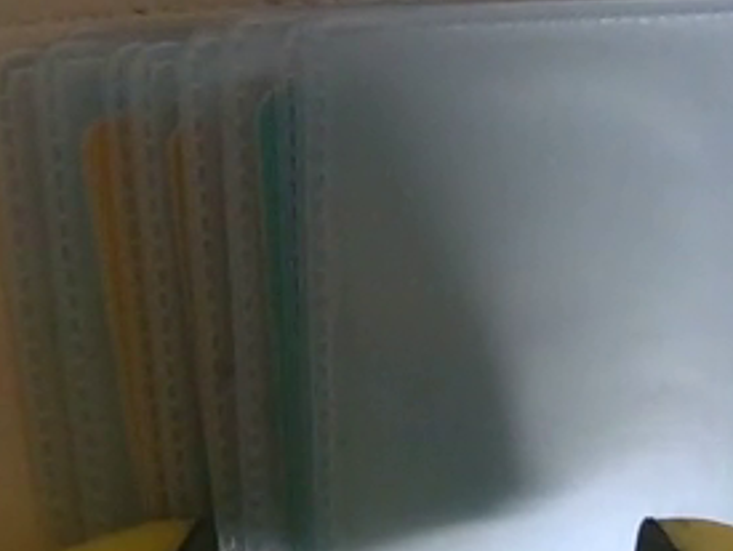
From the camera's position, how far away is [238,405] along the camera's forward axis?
3.72 inches

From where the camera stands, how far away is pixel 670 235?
0.354 feet

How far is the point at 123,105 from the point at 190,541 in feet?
0.118

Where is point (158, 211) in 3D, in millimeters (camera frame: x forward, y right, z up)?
(88, -17, 6)

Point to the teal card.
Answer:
(289,320)

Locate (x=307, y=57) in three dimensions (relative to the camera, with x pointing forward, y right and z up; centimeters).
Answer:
(8.6, -0.5, 1.8)

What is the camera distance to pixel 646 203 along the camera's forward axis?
0.344 feet

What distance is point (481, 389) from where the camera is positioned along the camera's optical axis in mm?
103

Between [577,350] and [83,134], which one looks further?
[577,350]

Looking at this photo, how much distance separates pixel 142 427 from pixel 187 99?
0.030 meters

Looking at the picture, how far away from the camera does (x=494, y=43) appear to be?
0.092 metres

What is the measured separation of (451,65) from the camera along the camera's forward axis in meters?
0.091

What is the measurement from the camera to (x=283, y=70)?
0.086 m

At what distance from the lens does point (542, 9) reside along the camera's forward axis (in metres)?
0.094

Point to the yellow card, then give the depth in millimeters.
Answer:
(113, 280), 90 millimeters

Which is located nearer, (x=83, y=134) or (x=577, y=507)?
(x=83, y=134)

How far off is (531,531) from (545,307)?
0.025m

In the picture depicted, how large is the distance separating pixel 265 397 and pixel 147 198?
0.021 meters
